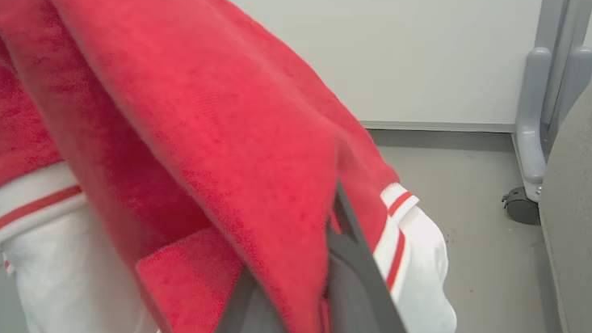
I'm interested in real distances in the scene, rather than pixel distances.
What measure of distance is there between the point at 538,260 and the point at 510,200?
0.104 meters

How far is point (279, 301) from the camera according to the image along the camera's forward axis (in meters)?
0.070

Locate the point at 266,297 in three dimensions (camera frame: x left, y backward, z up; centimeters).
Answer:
(0.5, -7.2, -2.3)

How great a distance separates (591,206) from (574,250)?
55 mm

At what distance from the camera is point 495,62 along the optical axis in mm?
709

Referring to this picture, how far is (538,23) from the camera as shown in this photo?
2.128 ft

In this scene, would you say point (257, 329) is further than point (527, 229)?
No

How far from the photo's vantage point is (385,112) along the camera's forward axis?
83.5 centimetres

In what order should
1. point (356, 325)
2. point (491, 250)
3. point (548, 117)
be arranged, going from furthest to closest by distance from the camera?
point (548, 117), point (491, 250), point (356, 325)

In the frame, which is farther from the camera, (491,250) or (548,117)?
(548,117)

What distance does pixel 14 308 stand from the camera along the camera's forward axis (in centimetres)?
71.3

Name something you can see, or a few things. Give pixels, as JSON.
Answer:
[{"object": "cloth", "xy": [166, 86]}]

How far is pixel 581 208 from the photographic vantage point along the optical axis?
1.291ft

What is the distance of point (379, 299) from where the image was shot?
69 mm

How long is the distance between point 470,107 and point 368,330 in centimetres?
79.6

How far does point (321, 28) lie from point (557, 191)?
494 millimetres

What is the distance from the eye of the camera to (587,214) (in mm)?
379

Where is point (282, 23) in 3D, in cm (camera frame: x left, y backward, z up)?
(2.9, -77.8, 28.5)
